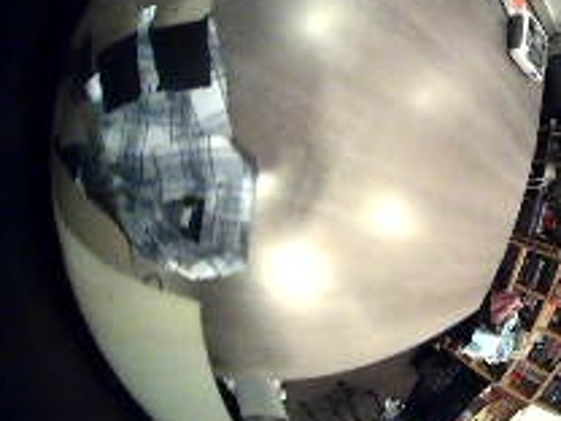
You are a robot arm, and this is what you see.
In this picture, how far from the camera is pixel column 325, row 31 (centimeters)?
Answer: 17.7 centimeters
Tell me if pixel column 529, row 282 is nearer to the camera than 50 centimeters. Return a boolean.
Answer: False
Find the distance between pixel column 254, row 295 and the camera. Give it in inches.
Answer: 10.8 inches
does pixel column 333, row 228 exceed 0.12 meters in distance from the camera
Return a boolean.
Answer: True
